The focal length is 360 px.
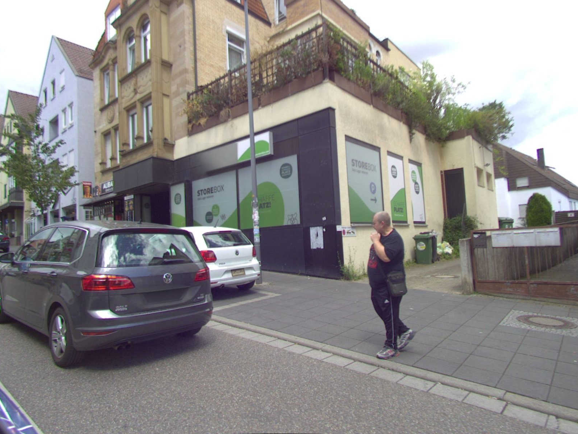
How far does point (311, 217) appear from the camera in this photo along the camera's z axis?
1029 cm

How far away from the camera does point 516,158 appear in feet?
118

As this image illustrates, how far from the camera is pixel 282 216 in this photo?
11051 mm

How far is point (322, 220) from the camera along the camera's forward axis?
999 centimetres

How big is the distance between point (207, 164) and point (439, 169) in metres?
10.9

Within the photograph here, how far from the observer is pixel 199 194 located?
44.7 ft

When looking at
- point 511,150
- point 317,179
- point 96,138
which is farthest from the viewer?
point 511,150

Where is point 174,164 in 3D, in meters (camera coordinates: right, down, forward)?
(-4.79, -2.11, 14.93)

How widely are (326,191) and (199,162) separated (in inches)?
239

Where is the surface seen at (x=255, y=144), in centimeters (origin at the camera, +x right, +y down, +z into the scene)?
(-109, -226, 1156)

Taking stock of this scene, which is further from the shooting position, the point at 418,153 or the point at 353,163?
the point at 418,153

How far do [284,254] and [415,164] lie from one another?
7408mm

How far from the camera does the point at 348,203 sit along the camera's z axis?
10.4 meters

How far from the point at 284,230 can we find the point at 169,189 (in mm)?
7518

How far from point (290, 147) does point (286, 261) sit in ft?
10.9

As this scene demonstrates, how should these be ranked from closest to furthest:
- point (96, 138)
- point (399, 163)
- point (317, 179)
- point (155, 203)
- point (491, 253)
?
point (491, 253), point (317, 179), point (399, 163), point (155, 203), point (96, 138)

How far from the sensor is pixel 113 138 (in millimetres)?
18999

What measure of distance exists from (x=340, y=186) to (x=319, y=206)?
0.79 metres

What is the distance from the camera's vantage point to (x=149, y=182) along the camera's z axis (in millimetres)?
14424

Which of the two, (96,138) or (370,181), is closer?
(370,181)

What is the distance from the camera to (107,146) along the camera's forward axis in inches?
781

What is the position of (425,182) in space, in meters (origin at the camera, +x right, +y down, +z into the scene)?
(5.79, -1.41, 15.48)
